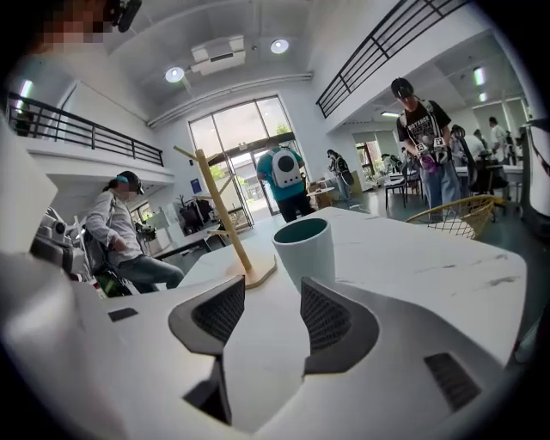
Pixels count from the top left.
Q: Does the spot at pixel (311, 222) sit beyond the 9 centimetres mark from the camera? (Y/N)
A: Y
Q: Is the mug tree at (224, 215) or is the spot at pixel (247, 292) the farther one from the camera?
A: the mug tree at (224, 215)
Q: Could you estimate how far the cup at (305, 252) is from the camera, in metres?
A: about 0.142 metres
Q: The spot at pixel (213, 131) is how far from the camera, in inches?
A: about 146.2 inches
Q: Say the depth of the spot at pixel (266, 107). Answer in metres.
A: about 3.785 metres
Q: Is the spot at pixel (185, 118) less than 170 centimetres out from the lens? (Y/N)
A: N
